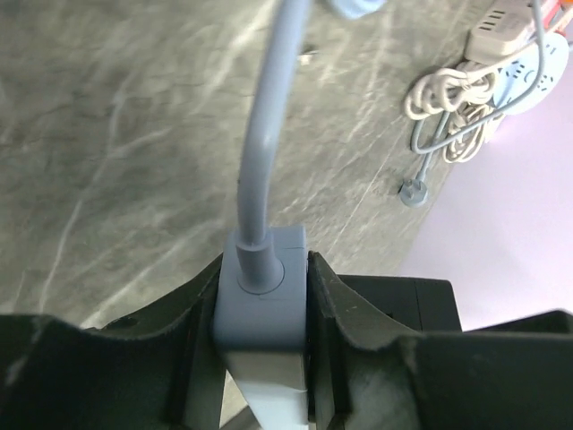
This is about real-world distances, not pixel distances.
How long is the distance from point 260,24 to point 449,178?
690 mm

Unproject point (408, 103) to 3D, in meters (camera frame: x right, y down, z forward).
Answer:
(0.119, -0.109, 0.336)

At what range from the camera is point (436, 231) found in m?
0.787

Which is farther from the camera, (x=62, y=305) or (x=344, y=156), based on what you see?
(x=344, y=156)

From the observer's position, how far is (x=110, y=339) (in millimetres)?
45

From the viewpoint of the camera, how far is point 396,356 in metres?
0.039

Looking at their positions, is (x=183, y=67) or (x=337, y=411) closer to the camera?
(x=337, y=411)

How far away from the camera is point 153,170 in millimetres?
160

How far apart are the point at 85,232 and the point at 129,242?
24 millimetres

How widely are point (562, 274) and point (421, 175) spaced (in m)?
0.413

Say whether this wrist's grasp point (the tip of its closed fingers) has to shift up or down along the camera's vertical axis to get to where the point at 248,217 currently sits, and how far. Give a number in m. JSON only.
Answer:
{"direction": "up", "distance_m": 0.018}

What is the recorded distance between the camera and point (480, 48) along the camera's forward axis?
38.4cm

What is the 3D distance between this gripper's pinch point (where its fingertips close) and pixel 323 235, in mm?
213

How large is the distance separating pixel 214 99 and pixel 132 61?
0.044 metres

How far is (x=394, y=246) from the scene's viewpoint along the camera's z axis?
0.659 meters

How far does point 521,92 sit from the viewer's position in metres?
0.450

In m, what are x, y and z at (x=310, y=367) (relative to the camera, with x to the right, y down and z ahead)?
(0.008, 0.050, 0.116)

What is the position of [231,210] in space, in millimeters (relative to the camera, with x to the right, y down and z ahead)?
(-34, -5, 220)

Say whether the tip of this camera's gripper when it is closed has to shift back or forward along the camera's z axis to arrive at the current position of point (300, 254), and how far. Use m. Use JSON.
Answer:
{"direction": "back", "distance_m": 0.034}

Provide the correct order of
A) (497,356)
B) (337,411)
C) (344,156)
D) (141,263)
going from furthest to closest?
(344,156)
(141,263)
(337,411)
(497,356)

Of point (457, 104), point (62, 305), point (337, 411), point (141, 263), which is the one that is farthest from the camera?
point (457, 104)

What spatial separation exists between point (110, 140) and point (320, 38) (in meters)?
0.131

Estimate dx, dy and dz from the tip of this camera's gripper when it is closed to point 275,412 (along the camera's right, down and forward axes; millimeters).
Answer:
(2, 66, 1)

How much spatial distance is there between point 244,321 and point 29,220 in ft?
0.306

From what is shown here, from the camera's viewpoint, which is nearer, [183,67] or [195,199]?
[183,67]

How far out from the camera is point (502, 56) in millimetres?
373

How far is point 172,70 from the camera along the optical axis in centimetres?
14.2
